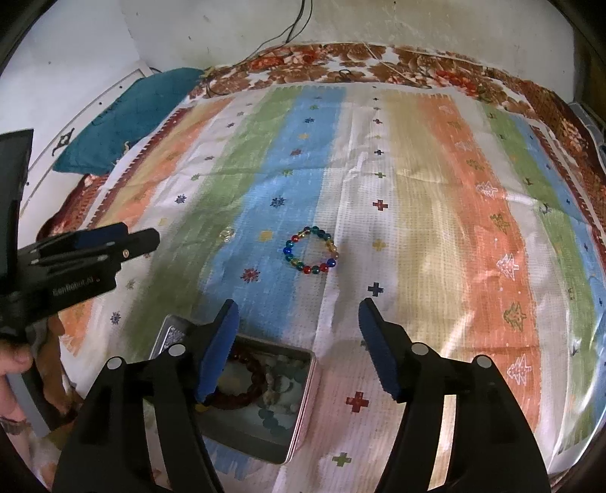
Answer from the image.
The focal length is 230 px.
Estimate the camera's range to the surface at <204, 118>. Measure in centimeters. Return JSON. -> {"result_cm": 54.9}
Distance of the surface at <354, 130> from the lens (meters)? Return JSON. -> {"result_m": 0.389}
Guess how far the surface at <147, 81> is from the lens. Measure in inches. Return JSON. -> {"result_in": 25.2}
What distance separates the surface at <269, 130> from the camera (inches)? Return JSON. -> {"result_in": 17.2}
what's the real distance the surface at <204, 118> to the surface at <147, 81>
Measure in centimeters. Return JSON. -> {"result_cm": 52.9}
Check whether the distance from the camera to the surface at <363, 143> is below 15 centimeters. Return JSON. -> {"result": false}
